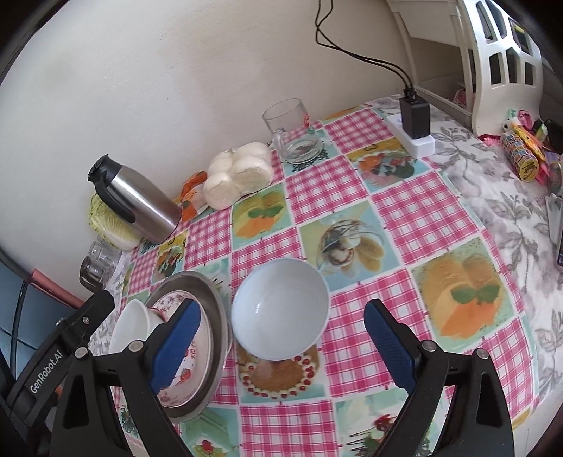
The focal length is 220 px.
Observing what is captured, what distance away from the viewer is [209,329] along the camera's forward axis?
23.7 centimetres

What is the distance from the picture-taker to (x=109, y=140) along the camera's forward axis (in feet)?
1.416

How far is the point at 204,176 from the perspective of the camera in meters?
0.514

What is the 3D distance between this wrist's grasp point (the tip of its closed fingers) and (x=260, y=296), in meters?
0.138

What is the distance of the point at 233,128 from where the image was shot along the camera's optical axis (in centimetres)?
51.2

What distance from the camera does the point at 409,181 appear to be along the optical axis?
27.9 cm

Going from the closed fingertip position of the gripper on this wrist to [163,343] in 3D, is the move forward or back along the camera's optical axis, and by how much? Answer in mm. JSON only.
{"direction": "back", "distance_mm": 57}

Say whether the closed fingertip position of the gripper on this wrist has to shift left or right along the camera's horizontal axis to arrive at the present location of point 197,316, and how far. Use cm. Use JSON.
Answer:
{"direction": "left", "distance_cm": 4.7}

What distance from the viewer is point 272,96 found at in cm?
45.7

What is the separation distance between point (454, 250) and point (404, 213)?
0.088 meters

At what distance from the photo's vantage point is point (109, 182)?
0.364m

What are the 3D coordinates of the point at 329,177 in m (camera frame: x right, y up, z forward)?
(0.084, 0.111, 0.353)

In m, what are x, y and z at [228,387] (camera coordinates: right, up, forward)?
(-0.072, -0.203, 0.242)

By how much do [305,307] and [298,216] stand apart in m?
0.158

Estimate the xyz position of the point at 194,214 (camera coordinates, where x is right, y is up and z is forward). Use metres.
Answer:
(-0.198, 0.062, 0.464)

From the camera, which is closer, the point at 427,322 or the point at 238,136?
the point at 427,322

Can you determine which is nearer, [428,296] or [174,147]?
[428,296]

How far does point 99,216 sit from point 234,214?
1.342 ft

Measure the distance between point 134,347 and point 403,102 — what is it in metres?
0.406

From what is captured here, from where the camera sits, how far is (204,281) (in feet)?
0.927

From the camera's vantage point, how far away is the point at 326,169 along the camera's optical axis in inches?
14.63

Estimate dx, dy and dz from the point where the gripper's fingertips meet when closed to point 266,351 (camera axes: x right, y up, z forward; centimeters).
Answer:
(-1.6, -7.9, 7.6)

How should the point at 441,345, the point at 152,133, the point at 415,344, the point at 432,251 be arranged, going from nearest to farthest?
the point at 415,344 → the point at 441,345 → the point at 432,251 → the point at 152,133

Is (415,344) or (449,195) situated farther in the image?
(449,195)

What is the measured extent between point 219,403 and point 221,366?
103 millimetres

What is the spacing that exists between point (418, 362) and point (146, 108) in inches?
26.02

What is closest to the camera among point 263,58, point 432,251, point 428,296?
point 428,296
